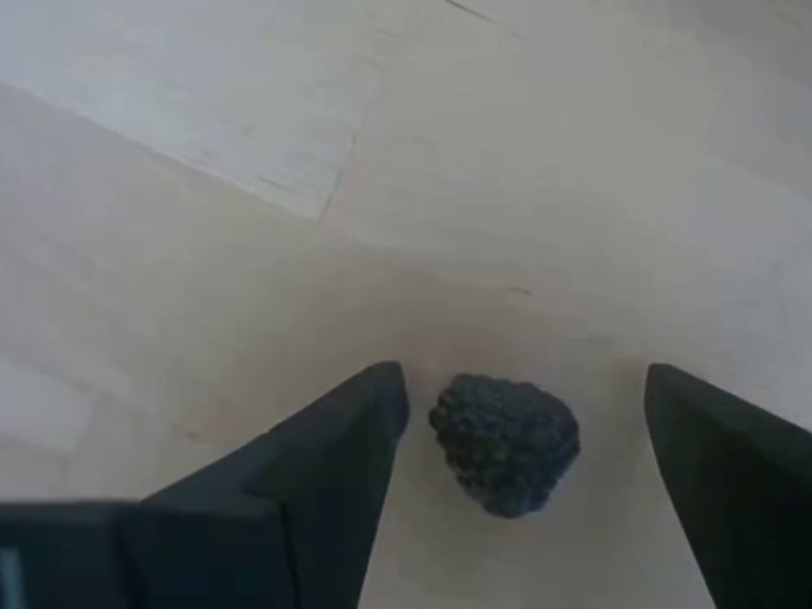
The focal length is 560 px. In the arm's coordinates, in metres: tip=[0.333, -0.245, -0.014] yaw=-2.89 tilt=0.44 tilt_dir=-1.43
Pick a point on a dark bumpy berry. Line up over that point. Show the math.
Dark bumpy berry: at (504, 444)
Where the gripper would land: (535, 399)
Error right in the picture: about -0.007 m
Error up in the picture: about -0.007 m
Picture right, in the arm's axes = (cos(yaw), sin(yaw)) = (cos(-2.89), sin(-2.89)) = (-0.969, -0.249)
Picture up, in the arm's axes = (-sin(yaw), cos(yaw)) = (0.249, -0.969)
Move = error right * picture right + error up * picture up = -0.007 * (-0.969, -0.249) + (-0.007) * (0.249, -0.969) = (0.005, 0.009) m
New position = tip + move = (0.333, -0.245) + (0.005, 0.009) = (0.338, -0.236) m
Length of the move = sqrt(0.005^2 + 0.009^2) = 0.010 m
Lined up to begin with (within 0.02 m)? 0.010 < 0.02, so yes
